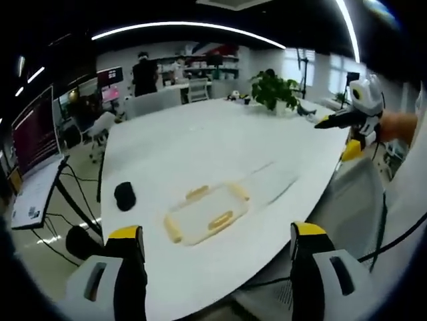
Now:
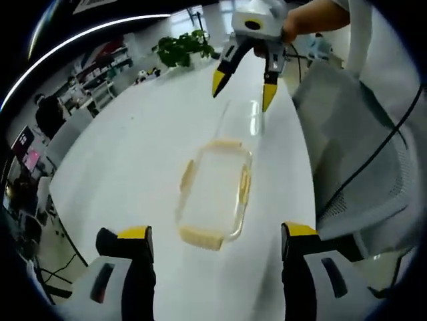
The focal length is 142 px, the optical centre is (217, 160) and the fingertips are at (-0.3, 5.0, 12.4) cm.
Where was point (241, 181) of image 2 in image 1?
[218, 218]
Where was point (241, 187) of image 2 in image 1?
[215, 222]
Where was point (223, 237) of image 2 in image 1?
[182, 238]
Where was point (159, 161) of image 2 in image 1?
[193, 172]
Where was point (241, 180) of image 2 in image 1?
[219, 218]
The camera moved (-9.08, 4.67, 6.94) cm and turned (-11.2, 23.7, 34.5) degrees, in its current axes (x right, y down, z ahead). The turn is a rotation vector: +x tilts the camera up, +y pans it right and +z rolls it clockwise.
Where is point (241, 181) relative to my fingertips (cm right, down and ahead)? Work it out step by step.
In image 1: (218, 218)
Lens distortion: small
With the camera's turn undone = (218, 218) rotated by (11.2, -23.7, -34.5) degrees = (187, 197)
Parallax in x = 187 - 241 = -54 px
Pixels from centre = 187 - 217 = -30 px
Depth = (focal length * move right - pixels from centre * move ahead) / parallax = (142 * (-9.08) - (-30) * 6.94) / (-54) = (-1289.36 - (-208.2)) / (-54) = -1081.16 / (-54) = 20.0 cm
Right of the camera = (x - centre x) * depth / focal length = (241 - 217) * 20.0 / 142 = 3.4 cm
Down from the camera = (y - centre y) * depth / focal length = (181 - 160) * 20.0 / 142 = 3.0 cm
From the fingertips = (right, down, depth) - fingertips = (3.4, 3.0, 20.0) - (-0.3, 5.0, 12.4) = (3.7, -2.0, 7.6) cm
Between the fingers? no
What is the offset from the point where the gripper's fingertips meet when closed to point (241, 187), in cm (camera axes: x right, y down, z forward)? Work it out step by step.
In image 1: (215, 222)
Lens distortion: small
With the camera's turn undone = (215, 222) rotated by (11.2, -23.7, -34.5) degrees = (186, 202)
Parallax in x = 186 - 241 = -55 px
Pixels from centre = 186 - 217 = -31 px
Depth = (focal length * move right - pixels from centre * move ahead) / parallax = (142 * (-9.08) - (-31) * 6.94) / (-55) = (-1289.36 - (-215.14)) / (-55) = -1074.22 / (-55) = 19.5 cm
Right of the camera ≈ 3.5 cm
Down from the camera ≈ 3.8 cm
From the fingertips = (right, down, depth) - fingertips = (3.5, 3.8, 19.5) - (-0.3, 5.0, 12.4) = (3.8, -1.2, 7.1) cm
Between the fingers? no
